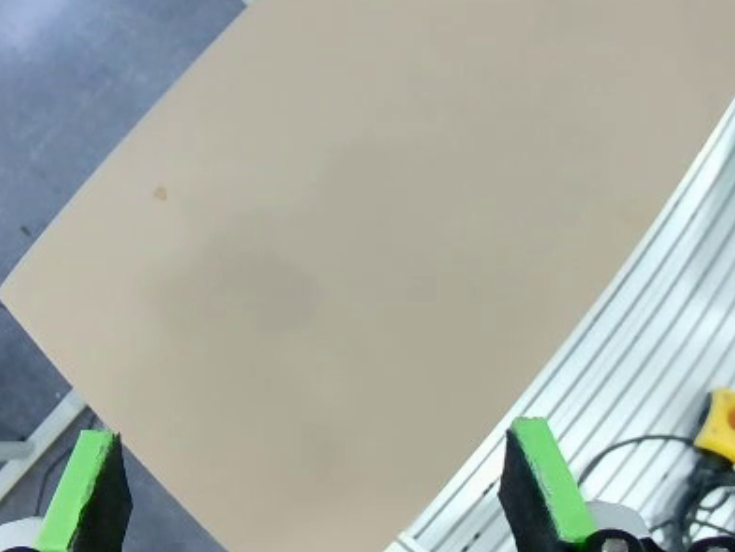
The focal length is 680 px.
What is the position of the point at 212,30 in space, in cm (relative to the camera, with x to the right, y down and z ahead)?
(-45.5, -73.1, 190.8)

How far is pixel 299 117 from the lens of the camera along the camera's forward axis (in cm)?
84.1

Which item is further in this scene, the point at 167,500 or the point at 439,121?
the point at 167,500

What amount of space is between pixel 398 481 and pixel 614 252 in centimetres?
35.9

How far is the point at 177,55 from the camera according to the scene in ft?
6.257

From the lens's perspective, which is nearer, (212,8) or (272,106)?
(272,106)

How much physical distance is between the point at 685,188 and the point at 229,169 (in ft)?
2.085

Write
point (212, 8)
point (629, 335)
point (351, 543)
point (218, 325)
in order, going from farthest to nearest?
point (212, 8) → point (629, 335) → point (218, 325) → point (351, 543)

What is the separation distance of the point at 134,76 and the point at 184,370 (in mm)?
1418

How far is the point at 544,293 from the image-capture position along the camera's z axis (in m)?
0.761

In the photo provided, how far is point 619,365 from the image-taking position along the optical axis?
0.868m

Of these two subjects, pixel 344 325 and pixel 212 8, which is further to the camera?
pixel 212 8

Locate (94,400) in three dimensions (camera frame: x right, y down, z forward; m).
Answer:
(-0.338, 0.158, 0.793)

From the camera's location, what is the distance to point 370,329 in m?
0.775

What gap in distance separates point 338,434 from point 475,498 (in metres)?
0.231

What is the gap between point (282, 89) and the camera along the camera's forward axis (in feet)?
2.800

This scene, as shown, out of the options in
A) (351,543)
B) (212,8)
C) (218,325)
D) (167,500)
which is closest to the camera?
(351,543)

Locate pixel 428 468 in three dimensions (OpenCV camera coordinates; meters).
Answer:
(0.069, 0.213, 0.735)

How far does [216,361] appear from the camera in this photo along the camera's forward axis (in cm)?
78.7

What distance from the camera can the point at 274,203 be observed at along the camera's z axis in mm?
820

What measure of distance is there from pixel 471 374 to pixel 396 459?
12.5 cm

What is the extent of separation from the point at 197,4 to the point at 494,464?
1672 millimetres

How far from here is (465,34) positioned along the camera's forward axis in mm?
840
